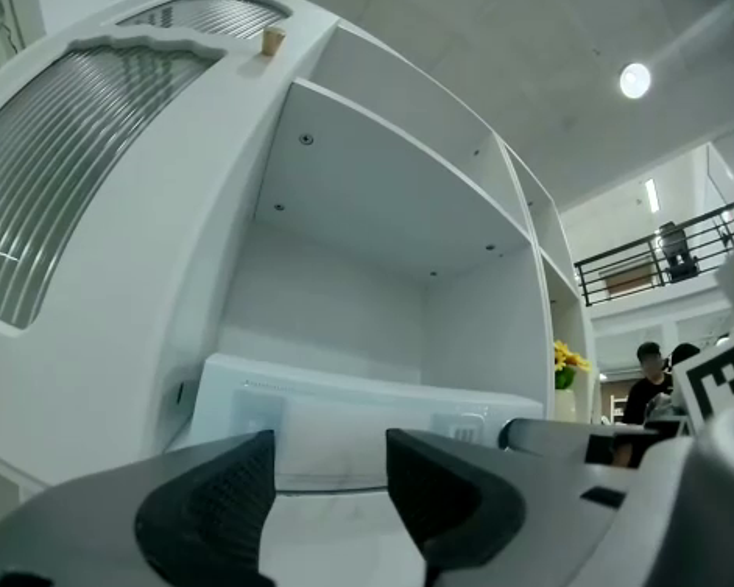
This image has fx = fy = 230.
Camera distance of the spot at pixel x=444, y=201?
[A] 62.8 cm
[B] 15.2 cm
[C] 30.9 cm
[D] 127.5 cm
C
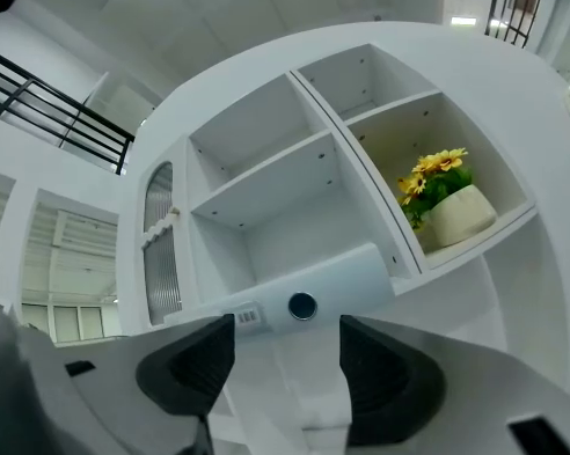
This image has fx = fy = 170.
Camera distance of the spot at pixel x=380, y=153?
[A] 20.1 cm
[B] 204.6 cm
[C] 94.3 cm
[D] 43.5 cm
D
